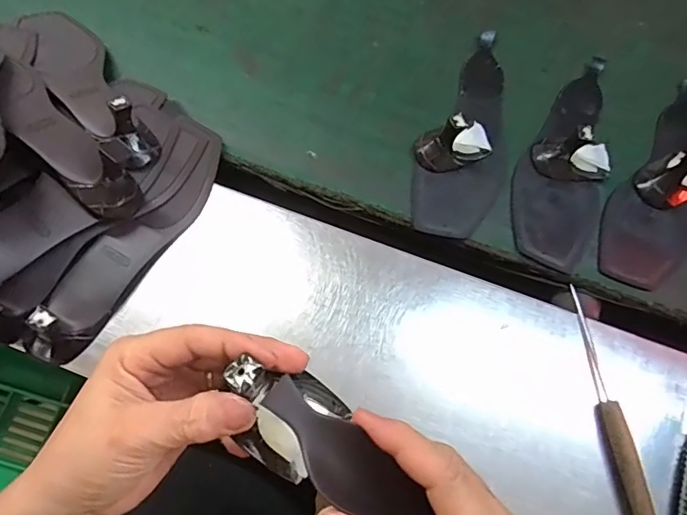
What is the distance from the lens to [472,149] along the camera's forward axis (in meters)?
0.502

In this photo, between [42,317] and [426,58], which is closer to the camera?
[42,317]

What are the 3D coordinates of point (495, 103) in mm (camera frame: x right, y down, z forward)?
(164, -167, 537)

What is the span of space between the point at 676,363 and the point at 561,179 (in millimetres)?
197

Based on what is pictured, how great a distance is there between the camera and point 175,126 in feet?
1.586

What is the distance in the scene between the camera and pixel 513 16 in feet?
1.938

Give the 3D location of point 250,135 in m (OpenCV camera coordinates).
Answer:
(-0.094, -0.124, 0.504)

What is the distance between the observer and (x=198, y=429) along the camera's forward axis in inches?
8.79

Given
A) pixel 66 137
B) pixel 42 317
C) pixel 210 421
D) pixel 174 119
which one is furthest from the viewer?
pixel 174 119

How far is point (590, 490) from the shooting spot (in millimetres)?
382

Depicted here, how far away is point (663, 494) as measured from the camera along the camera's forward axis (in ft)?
1.269

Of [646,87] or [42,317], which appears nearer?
[42,317]

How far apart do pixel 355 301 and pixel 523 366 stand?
0.149 meters

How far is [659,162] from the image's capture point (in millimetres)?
517

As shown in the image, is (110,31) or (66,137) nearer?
(66,137)

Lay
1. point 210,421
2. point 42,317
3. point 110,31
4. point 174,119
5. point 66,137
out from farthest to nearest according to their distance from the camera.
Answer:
point 110,31 → point 174,119 → point 66,137 → point 42,317 → point 210,421

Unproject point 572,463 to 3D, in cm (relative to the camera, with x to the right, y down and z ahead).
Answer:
(17.7, 16.0, 38.5)

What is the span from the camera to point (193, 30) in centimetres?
56.1

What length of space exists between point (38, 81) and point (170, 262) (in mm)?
206

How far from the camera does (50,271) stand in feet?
1.321

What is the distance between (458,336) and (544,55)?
36.4 centimetres

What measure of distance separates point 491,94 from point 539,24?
0.131m

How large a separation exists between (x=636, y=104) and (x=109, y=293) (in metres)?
0.567
